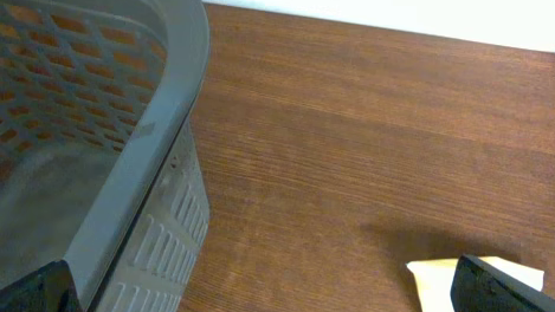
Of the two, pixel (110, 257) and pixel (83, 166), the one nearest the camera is pixel (110, 257).
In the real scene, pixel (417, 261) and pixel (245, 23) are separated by thirty-eight centimetres, point to point.
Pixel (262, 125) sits forty-eight centimetres from the camera.
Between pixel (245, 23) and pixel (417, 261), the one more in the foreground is pixel (417, 261).
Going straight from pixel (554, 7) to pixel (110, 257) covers fifty-three centimetres.
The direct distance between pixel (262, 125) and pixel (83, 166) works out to twenty-two centimetres.
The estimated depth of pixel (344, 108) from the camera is forty-eight centimetres.
